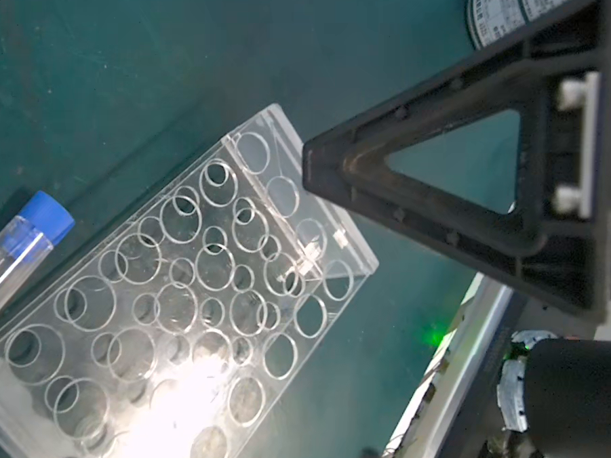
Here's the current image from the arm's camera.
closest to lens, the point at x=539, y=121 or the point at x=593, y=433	the point at x=539, y=121
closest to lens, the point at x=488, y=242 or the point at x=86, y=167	the point at x=488, y=242
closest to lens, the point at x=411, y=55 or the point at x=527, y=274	the point at x=527, y=274
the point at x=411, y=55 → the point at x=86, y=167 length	0.20 m
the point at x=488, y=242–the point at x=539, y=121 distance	0.03 m
